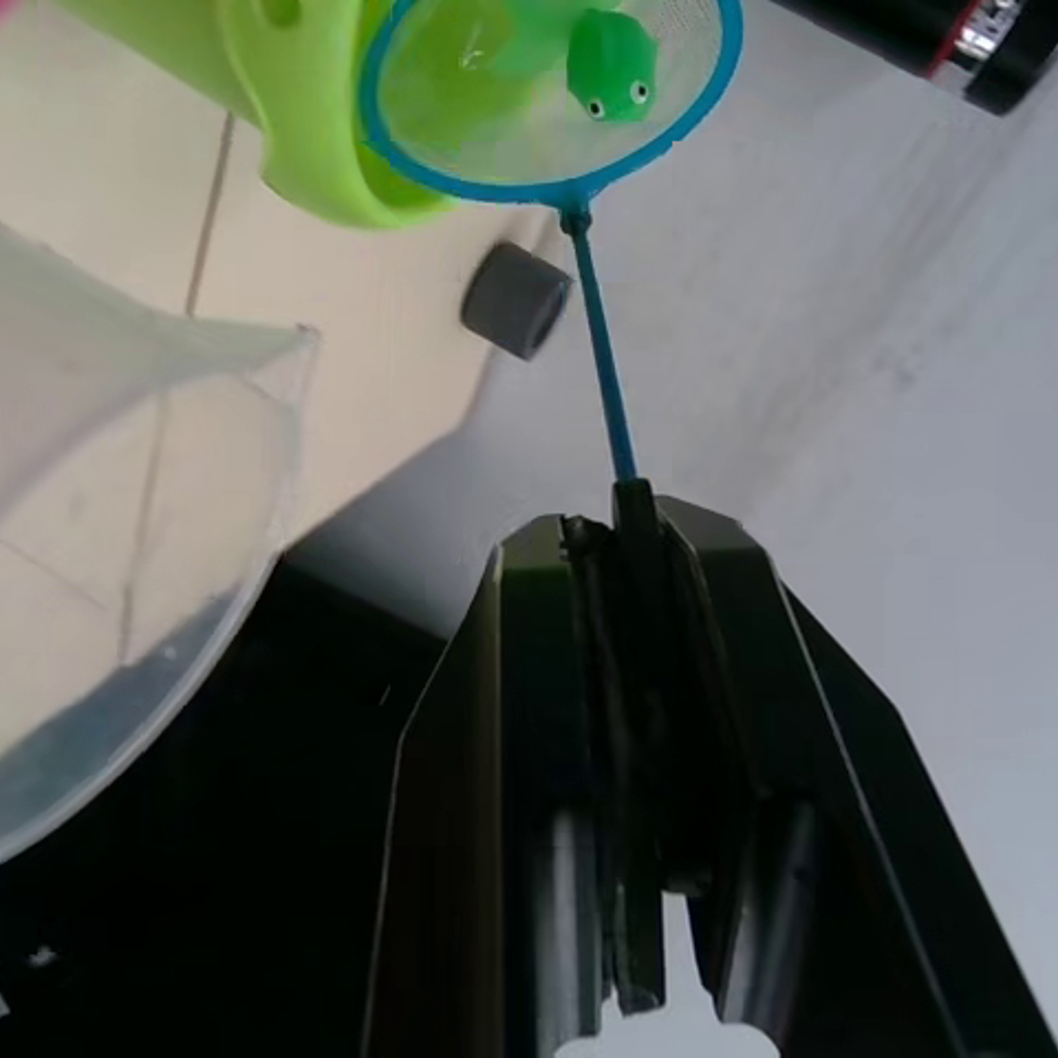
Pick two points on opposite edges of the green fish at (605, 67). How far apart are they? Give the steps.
True size ≈ 1.6 cm
Opposite edges: (567, 67), (655, 67)
Apparent size = 655 - 567 = 88 px
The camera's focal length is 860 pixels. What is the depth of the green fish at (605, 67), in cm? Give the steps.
Depth = focal length * true size / apparent size = 860 * 1.6 / 88 = 15.6 cm
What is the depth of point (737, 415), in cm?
60.8
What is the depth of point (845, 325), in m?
0.558
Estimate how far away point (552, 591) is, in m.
0.071
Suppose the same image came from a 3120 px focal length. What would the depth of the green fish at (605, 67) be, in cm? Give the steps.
Depth = focal length * true size / apparent size = 3120 * 1.6 / 88 = 56.7 cm
